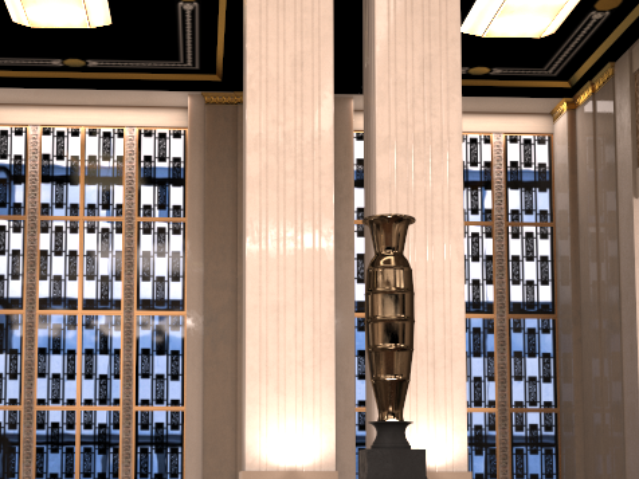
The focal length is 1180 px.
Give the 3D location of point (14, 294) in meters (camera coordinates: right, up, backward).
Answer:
(-4.26, -0.76, -16.34)

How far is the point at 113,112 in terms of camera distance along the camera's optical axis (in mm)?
16966

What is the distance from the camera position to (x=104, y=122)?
666 inches

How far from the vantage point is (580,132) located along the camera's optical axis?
16732 millimetres

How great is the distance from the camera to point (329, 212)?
9435 mm

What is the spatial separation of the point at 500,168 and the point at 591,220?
1.81 meters

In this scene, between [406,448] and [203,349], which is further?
[203,349]

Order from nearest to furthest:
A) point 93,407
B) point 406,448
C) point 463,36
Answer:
point 406,448 < point 463,36 < point 93,407

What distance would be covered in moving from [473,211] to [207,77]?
167 inches

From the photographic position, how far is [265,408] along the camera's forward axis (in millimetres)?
9061

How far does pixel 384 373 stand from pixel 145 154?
979 cm

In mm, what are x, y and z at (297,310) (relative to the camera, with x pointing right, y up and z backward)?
(-175, -559, -9247)

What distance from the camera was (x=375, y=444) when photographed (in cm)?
780

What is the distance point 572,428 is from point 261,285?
8.26 m

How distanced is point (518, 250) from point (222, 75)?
4.90m

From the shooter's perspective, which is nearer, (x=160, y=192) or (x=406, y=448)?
(x=406, y=448)

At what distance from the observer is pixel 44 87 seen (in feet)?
53.2

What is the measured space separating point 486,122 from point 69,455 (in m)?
7.62

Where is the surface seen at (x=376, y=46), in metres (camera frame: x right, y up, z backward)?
(0.45, 1.54, -9.75)

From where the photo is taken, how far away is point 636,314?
47.5ft

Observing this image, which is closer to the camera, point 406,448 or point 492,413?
point 406,448

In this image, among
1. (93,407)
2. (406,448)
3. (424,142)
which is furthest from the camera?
(93,407)

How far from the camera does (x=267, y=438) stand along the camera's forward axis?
9.02m
